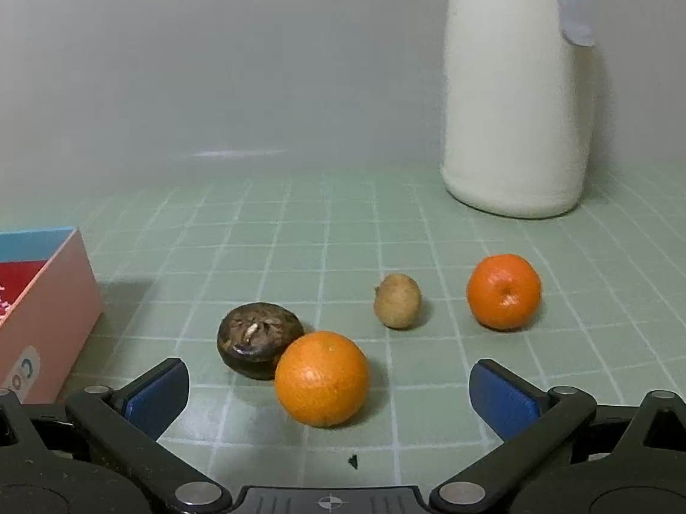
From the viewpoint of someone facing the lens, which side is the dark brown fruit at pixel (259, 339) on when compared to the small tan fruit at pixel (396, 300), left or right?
right

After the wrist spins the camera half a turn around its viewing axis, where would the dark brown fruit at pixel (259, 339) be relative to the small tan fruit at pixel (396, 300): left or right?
right

